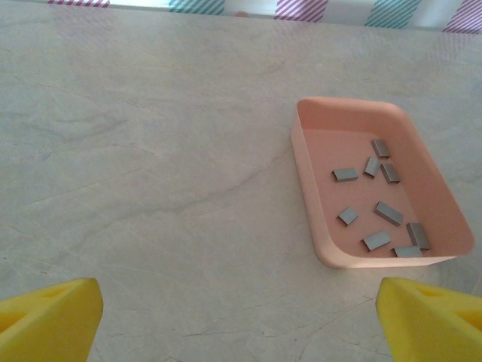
Q: Need the left-right offset of the salmon tray at 309,181 wrt the fingertips. Tell me briefly.
A: Approximately 0.066 meters to the right.
Q: Does the TCP fall short of the staples at 388,213 after 0.43 meters along its heading? (Y/N)
A: N.
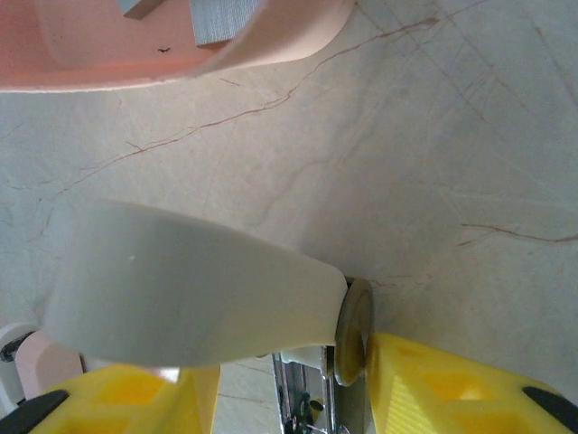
Q: Need the left-right offset of the metal disc at 354,329 wrt the fingertips. Tell me briefly.
A: Approximately 0.015 meters to the right.
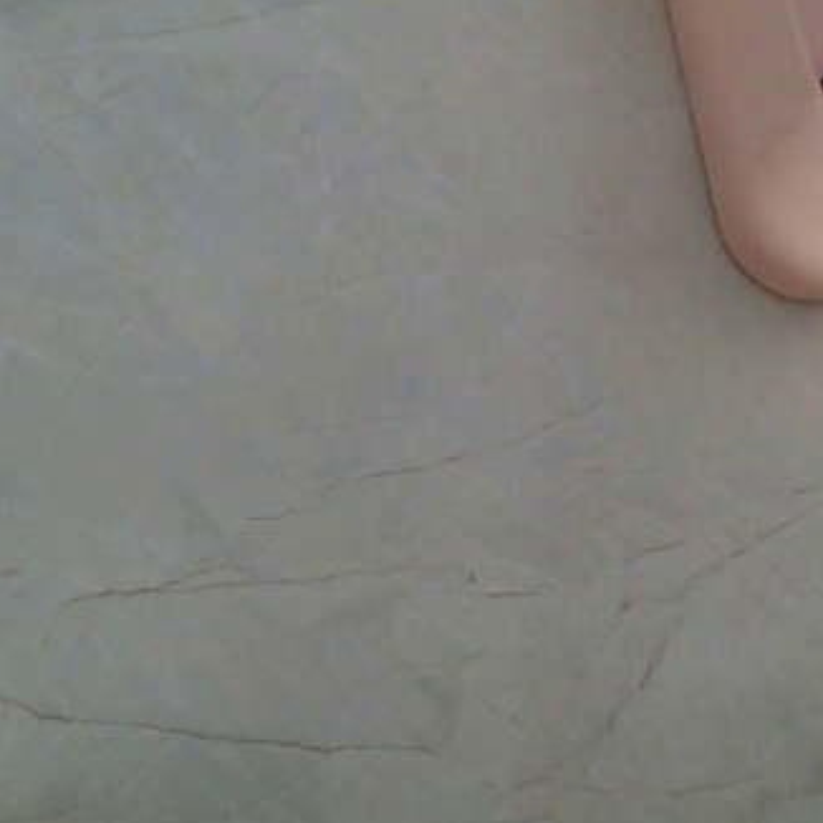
Q: Need the left-right offset of the tray at 761,135 wrt the fingertips. Tell me briefly.
A: Approximately 0.048 meters to the right.
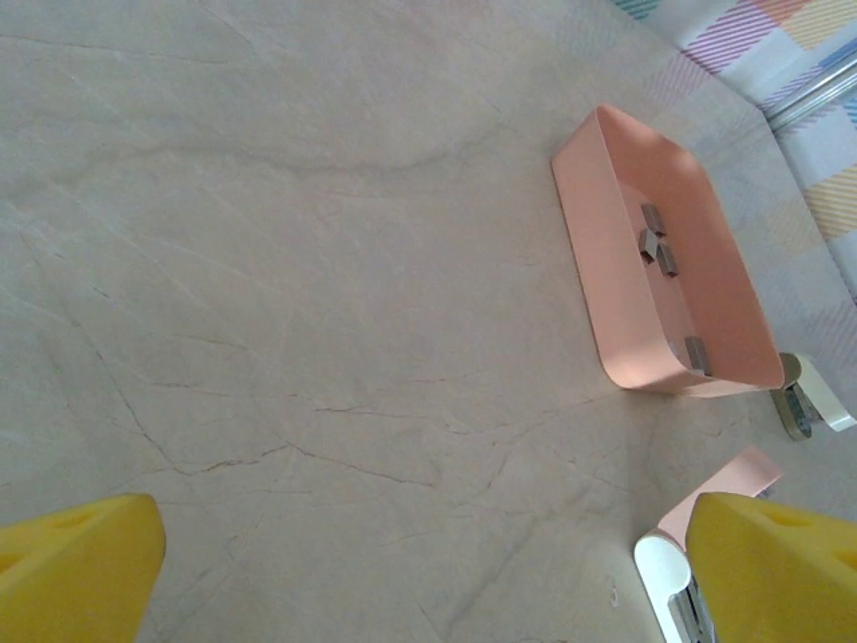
Q: Need the left-right offset of the tiny grey metal staples at 651,245 wrt the fingertips. Tell me briefly.
A: Approximately 0.163 meters to the right.
